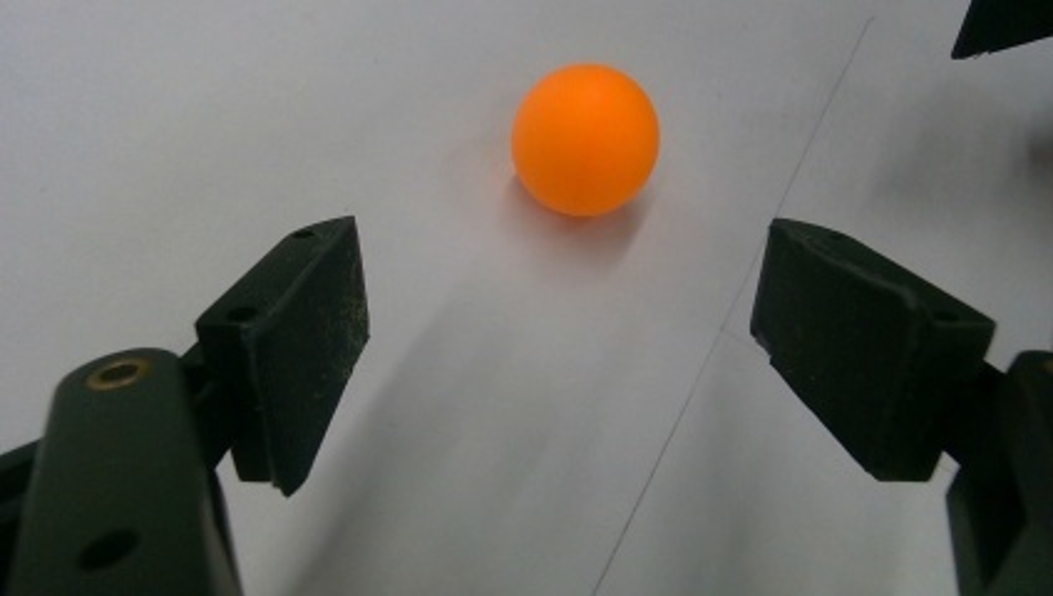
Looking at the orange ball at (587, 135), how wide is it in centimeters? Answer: 3.8 cm
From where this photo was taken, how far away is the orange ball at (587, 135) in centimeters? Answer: 13.0 cm
